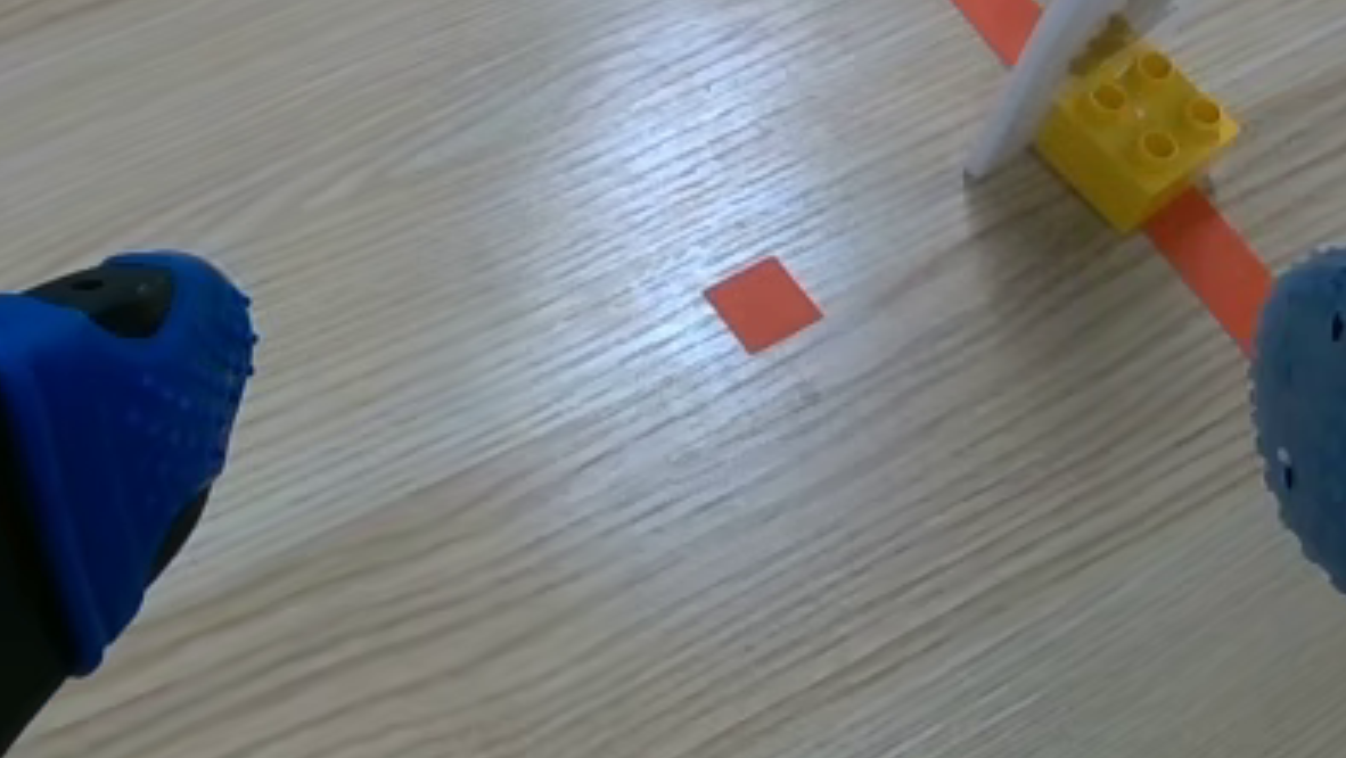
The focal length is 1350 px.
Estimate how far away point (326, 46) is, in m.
0.342
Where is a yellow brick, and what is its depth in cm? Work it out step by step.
Position in the image: (1132, 134)
Edge pixels: (1069, 73), (1186, 184)
Apparent span = √((1186 − 1069)² + (184 − 73)²) = 161 px
Physical span ≈ 3.6 cm
Distance = focal length × physical span ÷ apparent span = 1350 × 3.6 ÷ 161 = 30.2 cm
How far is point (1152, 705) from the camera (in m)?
0.263
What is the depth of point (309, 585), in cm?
27.2
